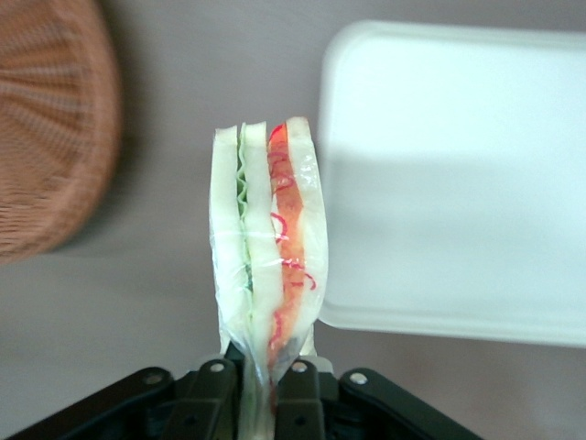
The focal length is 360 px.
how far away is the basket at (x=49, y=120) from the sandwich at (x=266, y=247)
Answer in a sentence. Between the sandwich at (x=266, y=247) and the basket at (x=49, y=120), the distance is 26.5 centimetres.
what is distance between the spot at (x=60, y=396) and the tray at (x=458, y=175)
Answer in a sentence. The distance from the spot at (x=60, y=396) to the tray at (x=458, y=175) is 48.9 centimetres.
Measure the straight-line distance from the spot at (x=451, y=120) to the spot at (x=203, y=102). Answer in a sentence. The distance of the spot at (x=451, y=120) from the spot at (x=203, y=102) is about 20.2 centimetres.
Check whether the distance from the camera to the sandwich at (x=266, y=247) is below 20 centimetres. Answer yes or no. Yes.
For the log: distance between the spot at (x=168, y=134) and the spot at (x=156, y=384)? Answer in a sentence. The vector from the spot at (x=168, y=134) to the spot at (x=156, y=384) has a length of 23.7 centimetres.
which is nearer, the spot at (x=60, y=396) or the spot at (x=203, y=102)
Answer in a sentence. Measured from the camera, the closer of the spot at (x=60, y=396) and the spot at (x=203, y=102) is the spot at (x=203, y=102).
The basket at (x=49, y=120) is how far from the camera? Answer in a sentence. Looking through the camera, the basket at (x=49, y=120) is about 28.7 centimetres away.
